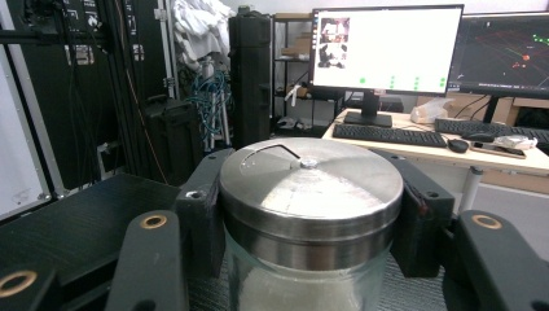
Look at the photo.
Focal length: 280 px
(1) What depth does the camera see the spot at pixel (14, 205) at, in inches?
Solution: That's 60.3in.
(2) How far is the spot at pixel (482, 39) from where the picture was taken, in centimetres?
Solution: Approximately 113.4cm.
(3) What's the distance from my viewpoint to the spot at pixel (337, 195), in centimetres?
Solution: 7.2cm from the camera.
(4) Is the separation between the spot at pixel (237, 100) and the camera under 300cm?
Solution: Yes
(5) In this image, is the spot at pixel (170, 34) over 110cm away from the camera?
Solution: Yes
